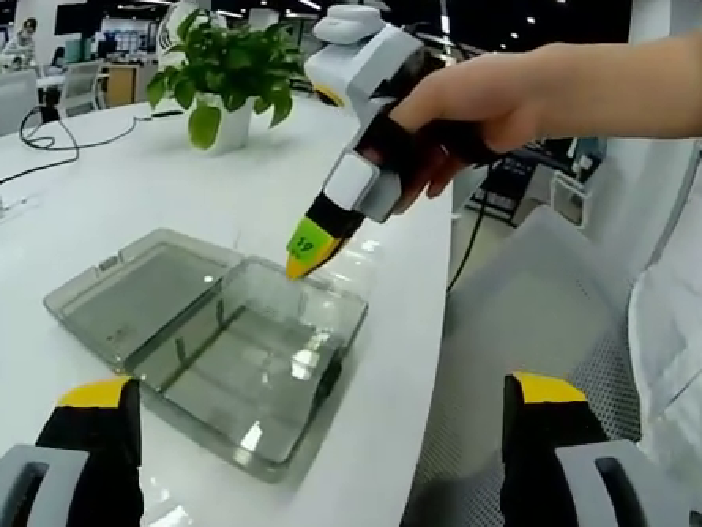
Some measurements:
The camera is separated from point (461,183) by 1182 mm.
Ranking point (63,265) and point (196,456) by depth, the farther comes out as point (63,265).
From the camera's viewpoint, the farther of point (368,180) and point (592,149) is point (592,149).
Looking at point (209,156) and point (70,97), the one further back is point (70,97).
Straight-line distance, point (592,149) to point (70,97): 4323 mm.
